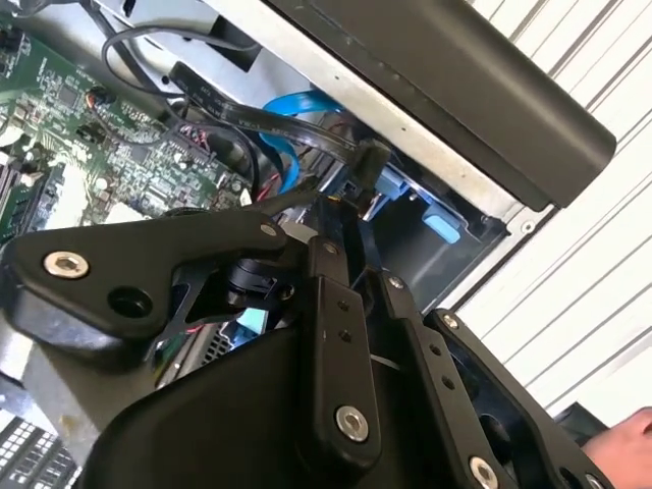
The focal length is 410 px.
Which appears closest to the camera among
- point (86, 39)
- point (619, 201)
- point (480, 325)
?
point (86, 39)

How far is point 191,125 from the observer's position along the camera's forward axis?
28.2cm

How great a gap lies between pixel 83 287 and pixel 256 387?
0.112 feet

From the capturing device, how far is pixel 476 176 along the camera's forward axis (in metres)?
0.14

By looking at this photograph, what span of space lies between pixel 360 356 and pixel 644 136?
326mm

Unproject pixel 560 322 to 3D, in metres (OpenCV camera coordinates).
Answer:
(0.218, 0.074, 0.369)

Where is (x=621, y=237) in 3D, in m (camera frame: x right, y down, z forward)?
(0.244, -0.004, 0.328)

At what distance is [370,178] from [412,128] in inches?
1.02

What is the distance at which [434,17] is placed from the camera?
0.413 ft

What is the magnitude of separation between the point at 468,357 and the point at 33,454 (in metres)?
0.40

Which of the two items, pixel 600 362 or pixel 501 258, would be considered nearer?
pixel 501 258

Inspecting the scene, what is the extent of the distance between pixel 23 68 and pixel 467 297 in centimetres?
32.6

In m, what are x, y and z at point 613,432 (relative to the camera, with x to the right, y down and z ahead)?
(0.411, 0.270, 0.567)

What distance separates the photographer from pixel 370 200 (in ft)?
0.56

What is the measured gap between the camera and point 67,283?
0.07 m

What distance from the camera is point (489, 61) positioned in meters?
0.13

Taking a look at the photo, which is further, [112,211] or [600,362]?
[600,362]

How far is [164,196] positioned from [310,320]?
10.22 inches

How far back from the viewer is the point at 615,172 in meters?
0.31

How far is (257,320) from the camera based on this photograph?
184 mm

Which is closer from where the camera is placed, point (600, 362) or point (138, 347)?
point (138, 347)

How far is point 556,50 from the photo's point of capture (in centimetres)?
27.1

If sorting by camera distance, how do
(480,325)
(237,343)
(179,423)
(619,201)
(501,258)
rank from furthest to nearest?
(480,325) → (619,201) → (237,343) → (501,258) → (179,423)
